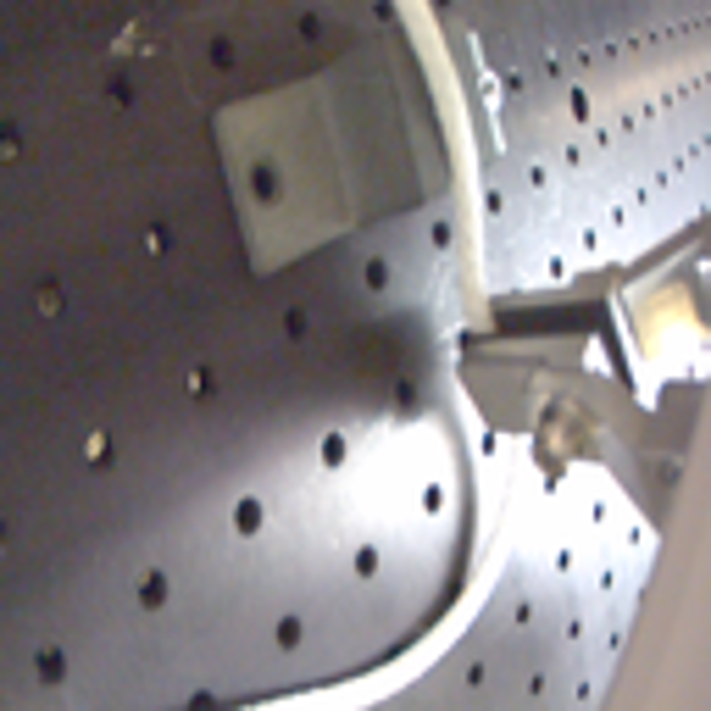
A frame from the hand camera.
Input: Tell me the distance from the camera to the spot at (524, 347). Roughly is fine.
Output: 12 cm.
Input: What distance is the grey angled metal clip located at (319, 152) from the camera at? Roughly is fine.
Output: 13 cm.
